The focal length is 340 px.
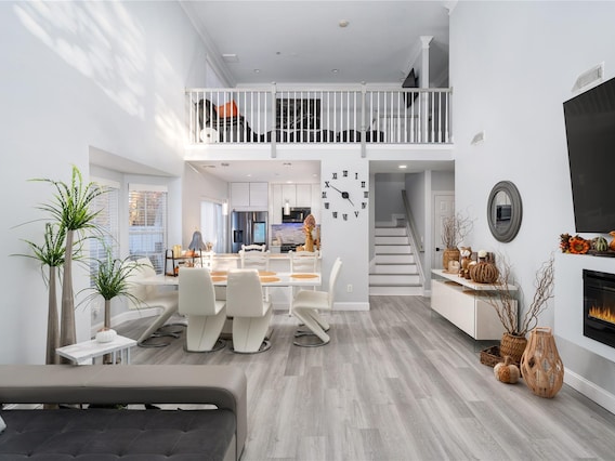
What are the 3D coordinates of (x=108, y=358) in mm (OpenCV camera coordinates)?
(-1554, 1007, 2759)

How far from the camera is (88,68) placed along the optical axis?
3395mm

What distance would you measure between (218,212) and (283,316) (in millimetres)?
3761

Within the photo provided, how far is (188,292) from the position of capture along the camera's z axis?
12.7 ft

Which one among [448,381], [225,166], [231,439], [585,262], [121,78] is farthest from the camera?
[225,166]

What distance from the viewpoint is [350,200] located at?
5875 millimetres

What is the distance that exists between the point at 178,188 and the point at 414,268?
196 inches

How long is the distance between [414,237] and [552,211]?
4.82 meters

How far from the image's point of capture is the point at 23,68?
103 inches

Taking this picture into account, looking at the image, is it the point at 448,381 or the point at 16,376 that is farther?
the point at 448,381

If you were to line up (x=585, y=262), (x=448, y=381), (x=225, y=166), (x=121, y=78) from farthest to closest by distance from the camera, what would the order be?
1. (x=225, y=166)
2. (x=121, y=78)
3. (x=448, y=381)
4. (x=585, y=262)

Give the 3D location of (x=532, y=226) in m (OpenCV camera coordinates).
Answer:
(2.31, -0.04, 3.46)

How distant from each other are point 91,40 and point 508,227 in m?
4.79

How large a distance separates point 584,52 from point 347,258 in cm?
403

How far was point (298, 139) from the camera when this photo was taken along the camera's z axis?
279 inches

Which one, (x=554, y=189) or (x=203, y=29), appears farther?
(x=203, y=29)

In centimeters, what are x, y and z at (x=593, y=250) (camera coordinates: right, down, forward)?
(216, 15, 252)

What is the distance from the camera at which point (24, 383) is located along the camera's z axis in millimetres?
1963

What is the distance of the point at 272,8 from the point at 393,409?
20.9 feet

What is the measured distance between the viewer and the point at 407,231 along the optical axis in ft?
27.5

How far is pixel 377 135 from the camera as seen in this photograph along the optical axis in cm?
614

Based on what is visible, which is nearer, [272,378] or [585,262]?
[585,262]

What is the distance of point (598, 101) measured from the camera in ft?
7.94
